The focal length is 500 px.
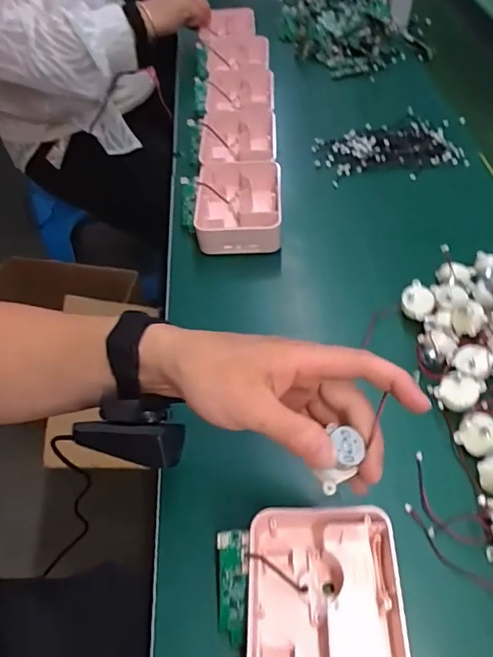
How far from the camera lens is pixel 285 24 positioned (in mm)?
987

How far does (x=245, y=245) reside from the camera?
0.576 metres

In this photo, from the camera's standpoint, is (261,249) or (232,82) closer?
(261,249)

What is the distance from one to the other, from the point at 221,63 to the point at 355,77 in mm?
231

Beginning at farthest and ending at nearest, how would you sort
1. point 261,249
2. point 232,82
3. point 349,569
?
1. point 232,82
2. point 261,249
3. point 349,569

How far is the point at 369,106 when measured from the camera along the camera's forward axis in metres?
0.887

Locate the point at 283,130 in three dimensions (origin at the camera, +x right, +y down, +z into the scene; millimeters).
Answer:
(77, -404, 1013)

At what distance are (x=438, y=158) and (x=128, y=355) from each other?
1.762 ft

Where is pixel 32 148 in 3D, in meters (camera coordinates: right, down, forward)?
(-0.437, -0.372, 1.067)

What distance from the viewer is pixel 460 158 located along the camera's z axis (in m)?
0.670

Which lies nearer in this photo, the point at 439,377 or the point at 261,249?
the point at 439,377

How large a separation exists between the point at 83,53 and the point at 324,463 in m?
0.778

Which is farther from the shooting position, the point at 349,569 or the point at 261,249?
the point at 261,249

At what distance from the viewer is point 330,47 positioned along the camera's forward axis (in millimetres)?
879

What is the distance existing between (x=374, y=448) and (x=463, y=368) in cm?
18.8

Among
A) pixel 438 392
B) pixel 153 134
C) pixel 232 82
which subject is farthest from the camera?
pixel 153 134

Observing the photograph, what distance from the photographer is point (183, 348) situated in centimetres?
32.8

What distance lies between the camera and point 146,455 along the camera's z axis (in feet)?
1.103

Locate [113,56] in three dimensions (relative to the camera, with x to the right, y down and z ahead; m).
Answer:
(-0.213, -0.440, 0.823)

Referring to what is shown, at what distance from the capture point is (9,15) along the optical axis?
2.564 ft

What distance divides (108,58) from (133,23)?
9.0 cm

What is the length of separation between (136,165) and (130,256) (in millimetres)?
275

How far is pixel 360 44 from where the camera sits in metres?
0.857
